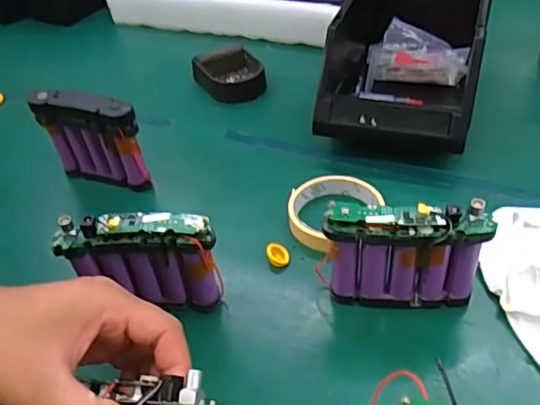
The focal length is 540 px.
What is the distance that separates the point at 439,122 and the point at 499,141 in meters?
0.105

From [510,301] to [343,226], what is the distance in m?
0.145

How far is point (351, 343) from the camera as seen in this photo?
40.7cm

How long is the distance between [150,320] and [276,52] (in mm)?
550

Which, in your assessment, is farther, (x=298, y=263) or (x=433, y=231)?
(x=298, y=263)

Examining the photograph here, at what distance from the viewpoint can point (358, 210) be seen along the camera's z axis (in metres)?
0.381

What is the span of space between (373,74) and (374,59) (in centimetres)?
2.5

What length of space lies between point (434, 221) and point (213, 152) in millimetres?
304

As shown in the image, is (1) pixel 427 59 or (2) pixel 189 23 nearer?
(1) pixel 427 59

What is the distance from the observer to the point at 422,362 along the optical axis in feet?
1.286

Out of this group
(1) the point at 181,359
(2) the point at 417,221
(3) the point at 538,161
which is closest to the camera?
(1) the point at 181,359

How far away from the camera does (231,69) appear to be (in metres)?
0.720

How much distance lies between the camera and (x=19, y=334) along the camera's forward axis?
279 mm

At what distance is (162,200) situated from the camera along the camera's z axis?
57.0 centimetres

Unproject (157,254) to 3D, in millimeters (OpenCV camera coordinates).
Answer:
(-84, 39, 401)

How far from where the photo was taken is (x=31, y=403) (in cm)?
25.8

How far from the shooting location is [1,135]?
2.341ft

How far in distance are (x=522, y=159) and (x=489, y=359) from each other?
25.6 cm

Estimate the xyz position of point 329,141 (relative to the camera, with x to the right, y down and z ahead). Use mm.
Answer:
(67, -69, 607)

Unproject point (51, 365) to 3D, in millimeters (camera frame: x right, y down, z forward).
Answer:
(-112, 83, 274)

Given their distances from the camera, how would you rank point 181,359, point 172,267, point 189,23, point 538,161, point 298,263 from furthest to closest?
point 189,23, point 538,161, point 298,263, point 172,267, point 181,359

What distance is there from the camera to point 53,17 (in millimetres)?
929

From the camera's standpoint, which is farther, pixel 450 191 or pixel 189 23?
pixel 189 23
